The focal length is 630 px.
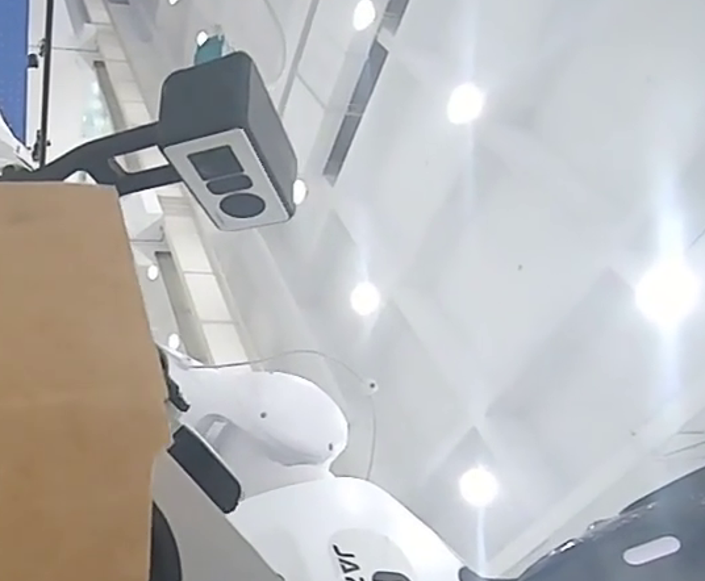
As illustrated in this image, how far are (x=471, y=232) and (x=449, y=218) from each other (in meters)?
0.234

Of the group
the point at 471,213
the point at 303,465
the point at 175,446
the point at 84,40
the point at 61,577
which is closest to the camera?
the point at 61,577

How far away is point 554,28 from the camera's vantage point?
5.172m

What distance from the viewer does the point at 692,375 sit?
484.8 centimetres

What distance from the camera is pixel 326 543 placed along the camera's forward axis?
1.380 ft

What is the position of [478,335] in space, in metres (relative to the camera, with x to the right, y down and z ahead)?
(0.945, 0.373, 5.483)

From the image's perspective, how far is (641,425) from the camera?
4.777 m

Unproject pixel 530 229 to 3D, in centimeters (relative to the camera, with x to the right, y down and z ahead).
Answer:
(120.9, -38.9, 530.2)

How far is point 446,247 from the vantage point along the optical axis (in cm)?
575.3

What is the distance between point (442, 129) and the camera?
577.9 centimetres

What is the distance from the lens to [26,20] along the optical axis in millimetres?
2750

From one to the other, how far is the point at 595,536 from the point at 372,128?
19.520 feet

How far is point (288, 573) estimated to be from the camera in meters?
0.403

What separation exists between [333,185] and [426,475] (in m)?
2.880

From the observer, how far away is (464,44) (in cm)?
563.2

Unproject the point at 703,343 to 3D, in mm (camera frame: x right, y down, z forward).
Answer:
(2180, 381, 4844)

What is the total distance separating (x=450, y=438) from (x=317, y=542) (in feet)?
16.314

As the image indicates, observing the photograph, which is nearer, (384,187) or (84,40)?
(384,187)

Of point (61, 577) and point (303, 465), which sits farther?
point (303, 465)

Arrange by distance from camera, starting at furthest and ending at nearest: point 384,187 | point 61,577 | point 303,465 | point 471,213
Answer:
point 384,187, point 471,213, point 303,465, point 61,577

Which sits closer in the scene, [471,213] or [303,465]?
[303,465]

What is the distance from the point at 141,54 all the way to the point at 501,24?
4.370 meters

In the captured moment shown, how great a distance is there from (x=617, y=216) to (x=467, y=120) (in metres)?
1.300
